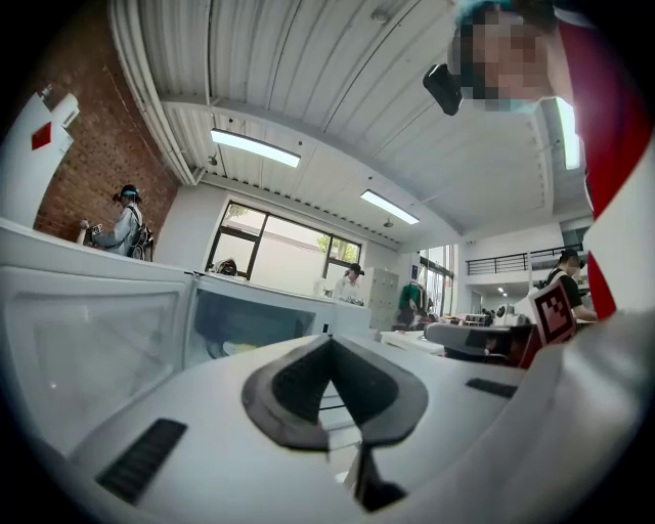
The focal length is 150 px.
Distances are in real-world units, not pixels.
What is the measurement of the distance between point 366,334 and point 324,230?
3630 millimetres

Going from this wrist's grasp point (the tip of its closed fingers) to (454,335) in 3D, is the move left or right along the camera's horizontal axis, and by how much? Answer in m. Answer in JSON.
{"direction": "right", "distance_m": 0.129}

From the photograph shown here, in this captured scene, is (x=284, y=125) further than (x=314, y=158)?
No

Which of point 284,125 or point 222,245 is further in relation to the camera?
point 222,245

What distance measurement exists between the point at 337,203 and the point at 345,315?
10.347 ft

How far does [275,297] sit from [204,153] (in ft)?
11.276

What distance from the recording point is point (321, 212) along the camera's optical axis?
11.872ft

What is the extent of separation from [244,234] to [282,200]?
1.167 metres

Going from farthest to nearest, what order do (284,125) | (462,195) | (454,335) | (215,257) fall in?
(215,257) > (462,195) > (284,125) > (454,335)

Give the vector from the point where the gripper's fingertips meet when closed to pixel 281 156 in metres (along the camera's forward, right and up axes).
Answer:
(1.547, -0.587, 1.336)

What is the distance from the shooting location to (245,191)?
294.8 centimetres

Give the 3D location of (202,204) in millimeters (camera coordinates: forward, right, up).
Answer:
(2649, -2708, 1186)

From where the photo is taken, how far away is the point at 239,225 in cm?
314.6

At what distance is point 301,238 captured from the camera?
3.686 m

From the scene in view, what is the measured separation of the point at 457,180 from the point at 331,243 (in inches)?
116.72

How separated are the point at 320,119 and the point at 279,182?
5.372 ft

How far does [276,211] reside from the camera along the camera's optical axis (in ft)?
11.105

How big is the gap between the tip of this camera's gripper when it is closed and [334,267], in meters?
3.772

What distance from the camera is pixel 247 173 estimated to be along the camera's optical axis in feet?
8.671

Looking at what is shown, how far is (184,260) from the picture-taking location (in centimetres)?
242.4

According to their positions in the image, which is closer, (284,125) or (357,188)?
(284,125)

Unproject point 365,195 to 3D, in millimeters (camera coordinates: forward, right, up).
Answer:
(2121, 540, 928)

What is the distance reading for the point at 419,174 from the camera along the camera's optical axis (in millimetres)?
1910

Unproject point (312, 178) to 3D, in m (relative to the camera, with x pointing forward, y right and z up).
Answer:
(2.591, -0.291, 1.465)

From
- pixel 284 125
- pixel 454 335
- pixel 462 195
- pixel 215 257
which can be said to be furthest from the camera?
pixel 215 257

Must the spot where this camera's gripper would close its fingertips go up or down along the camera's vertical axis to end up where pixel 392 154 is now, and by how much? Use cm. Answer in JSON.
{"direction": "up", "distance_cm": 145.0}

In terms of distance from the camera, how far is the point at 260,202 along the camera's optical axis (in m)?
3.195
